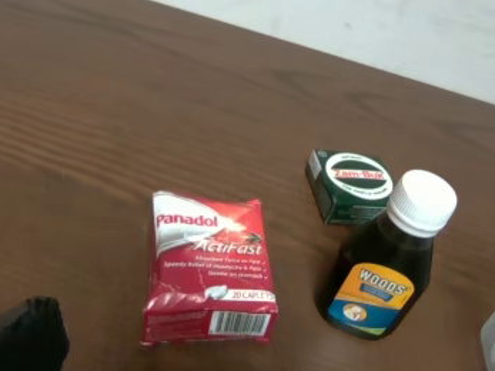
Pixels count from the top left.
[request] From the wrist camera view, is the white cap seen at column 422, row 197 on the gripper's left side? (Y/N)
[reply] N
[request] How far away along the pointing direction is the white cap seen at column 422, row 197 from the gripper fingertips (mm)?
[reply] That'd be 121 mm.
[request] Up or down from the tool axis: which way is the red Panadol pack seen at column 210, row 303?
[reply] Move down.
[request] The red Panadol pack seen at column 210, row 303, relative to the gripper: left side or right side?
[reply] Left, judging by the image.
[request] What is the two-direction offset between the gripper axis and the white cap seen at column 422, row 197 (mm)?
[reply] The gripper should go 73 mm to the right and 45 mm down.
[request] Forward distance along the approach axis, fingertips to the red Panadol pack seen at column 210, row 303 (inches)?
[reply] Something like 4.3 in.
